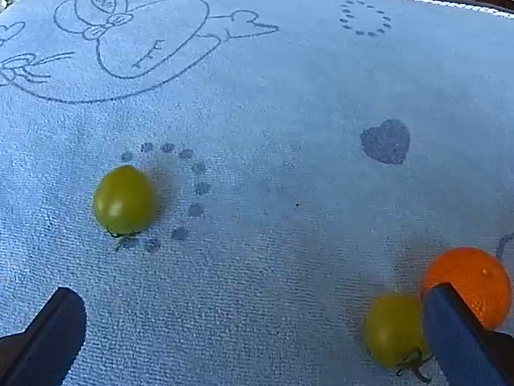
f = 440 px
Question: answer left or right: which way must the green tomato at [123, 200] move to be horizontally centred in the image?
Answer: right

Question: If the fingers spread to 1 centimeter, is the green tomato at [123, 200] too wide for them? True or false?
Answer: True.

